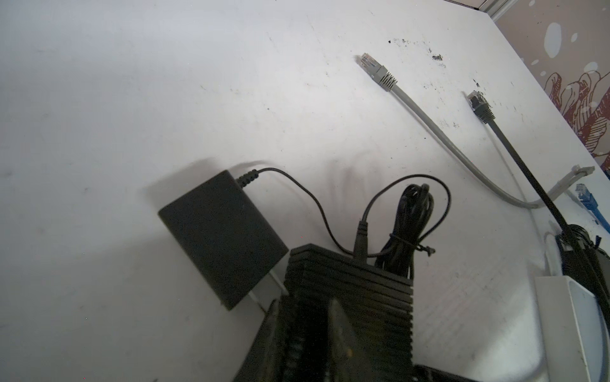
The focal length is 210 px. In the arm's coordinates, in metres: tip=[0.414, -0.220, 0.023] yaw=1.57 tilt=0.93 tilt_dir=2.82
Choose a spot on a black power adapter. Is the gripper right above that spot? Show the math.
Black power adapter: at (221, 234)
Spot straight below the gripper: (301, 310)
Gap right in the picture: about -0.037 m
Gap up in the picture: about 0.027 m
Picture right, in the arm's axes = (cos(yaw), sin(yaw)) = (cos(1.57), sin(1.57)) = (0.001, 1.000)
Picture up, in the arm's axes = (-sin(yaw), cos(yaw)) = (-1.000, 0.001)
Move = gap right * picture right + gap up * picture up = -0.037 * (0.001, 1.000) + 0.027 * (-1.000, 0.001) = (-0.027, -0.037) m
Target = tip + move = (0.414, -0.220) + (-0.027, -0.037) = (0.387, -0.257) m
Distance to move = sqrt((-0.027)^2 + (-0.037)^2) = 0.046 m
Lined up (within 0.02 m)? 0.046 >= 0.02, so no
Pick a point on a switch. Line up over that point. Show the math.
Switch: at (350, 298)
Spot straight below the gripper: (301, 310)
Gap right in the picture: about 0.019 m
Gap up in the picture: about 0.004 m
Picture right, in the arm's axes = (cos(yaw), sin(yaw)) = (cos(1.57), sin(1.57)) = (0.001, 1.000)
Picture up, in the arm's axes = (-sin(yaw), cos(yaw)) = (-1.000, 0.001)
Move = gap right * picture right + gap up * picture up = 0.019 * (0.001, 1.000) + 0.004 * (-1.000, 0.001) = (-0.004, 0.019) m
Target = tip + move = (0.414, -0.220) + (-0.004, 0.019) = (0.410, -0.201) m
Distance to move = sqrt((-0.004)^2 + 0.019^2) = 0.019 m
Lined up before moving (within 0.02 m)? 0.019 < 0.02, so yes
